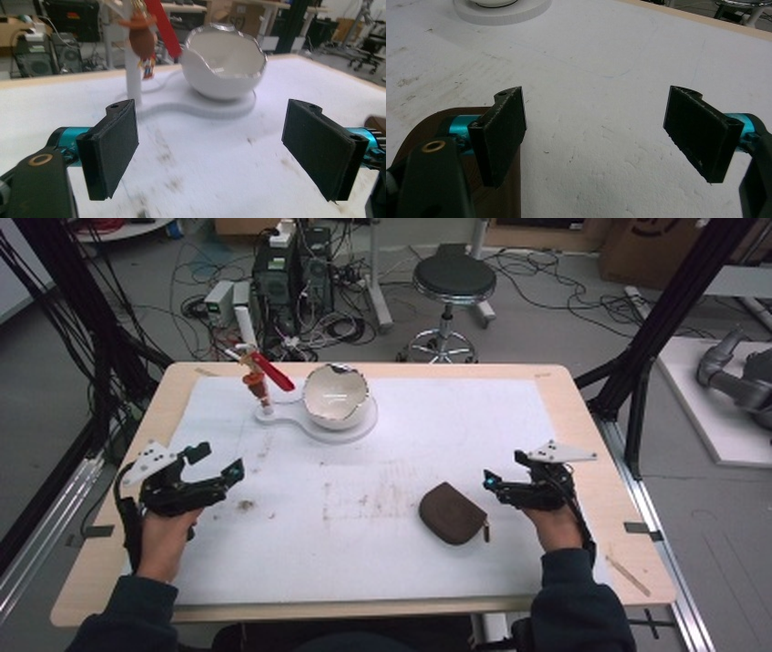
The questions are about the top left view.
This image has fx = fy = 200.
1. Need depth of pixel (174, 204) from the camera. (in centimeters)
About 18.3 centimeters
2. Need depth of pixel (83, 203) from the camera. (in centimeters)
About 17.3 centimeters
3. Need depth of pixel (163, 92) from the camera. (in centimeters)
About 33.0 centimeters
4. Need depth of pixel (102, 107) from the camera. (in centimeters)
About 29.5 centimeters
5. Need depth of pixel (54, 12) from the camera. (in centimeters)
About 216.5 centimeters
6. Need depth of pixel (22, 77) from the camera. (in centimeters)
About 116.9 centimeters
